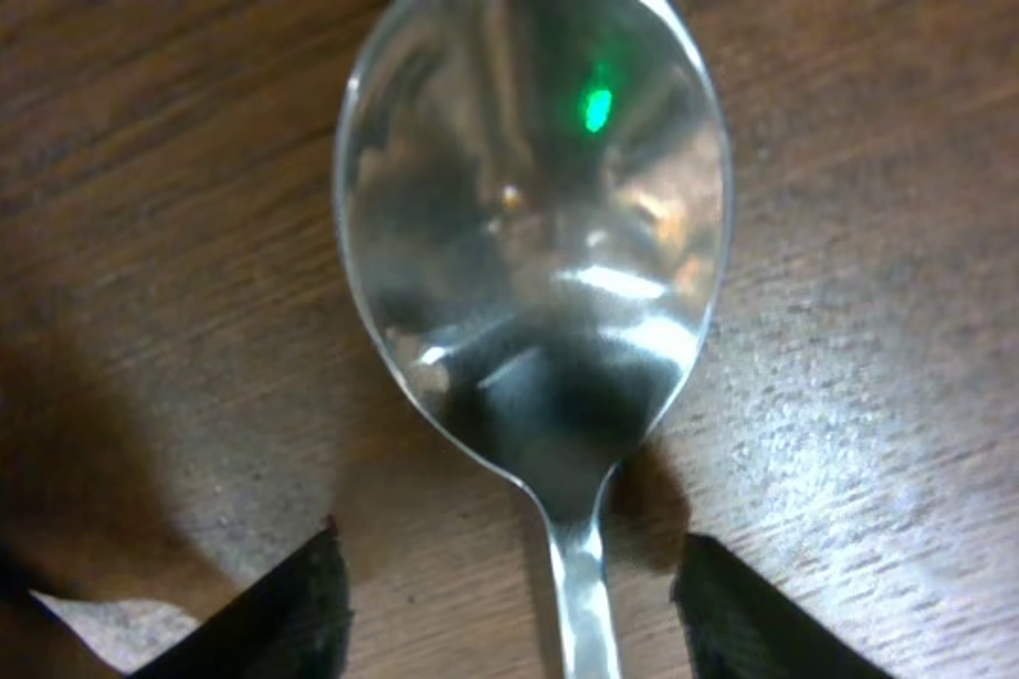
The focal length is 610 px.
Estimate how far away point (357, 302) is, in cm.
7.7
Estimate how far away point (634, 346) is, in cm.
7.8
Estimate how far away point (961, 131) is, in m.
0.075
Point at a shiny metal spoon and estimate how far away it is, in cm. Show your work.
Position in the image: (536, 170)
Opposite edges: (374, 338), (702, 338)
Size in pixels = 702 - 374 = 328 px
True size ≈ 4.2 cm
Depth = focal length * true size / size in pixels = 610 * 4.2 / 328 = 7.8 cm
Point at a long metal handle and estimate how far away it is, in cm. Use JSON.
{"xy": [578, 555], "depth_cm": 9.3}
